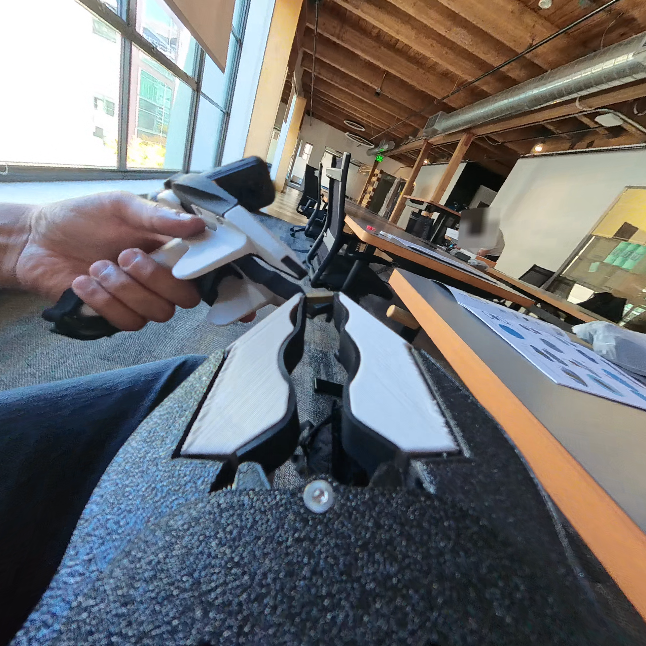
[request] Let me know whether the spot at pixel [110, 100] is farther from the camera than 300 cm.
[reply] No
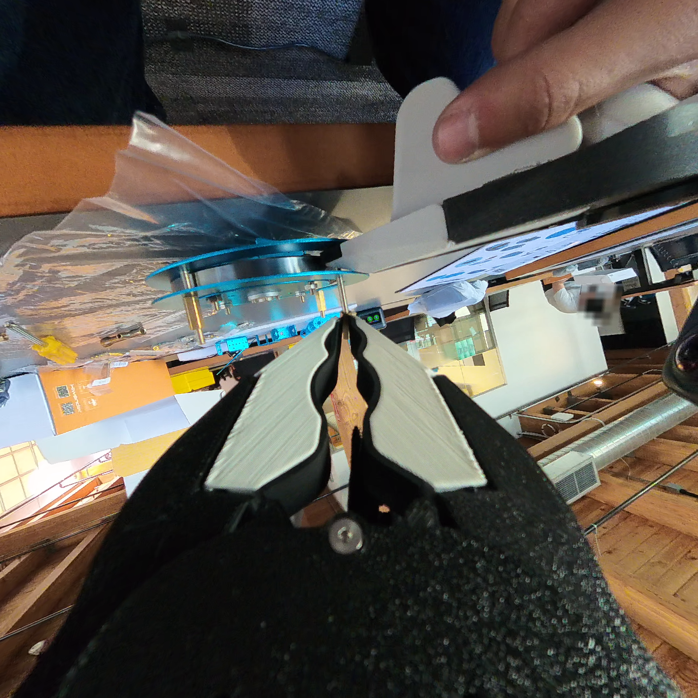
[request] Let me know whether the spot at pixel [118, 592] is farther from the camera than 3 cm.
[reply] Yes
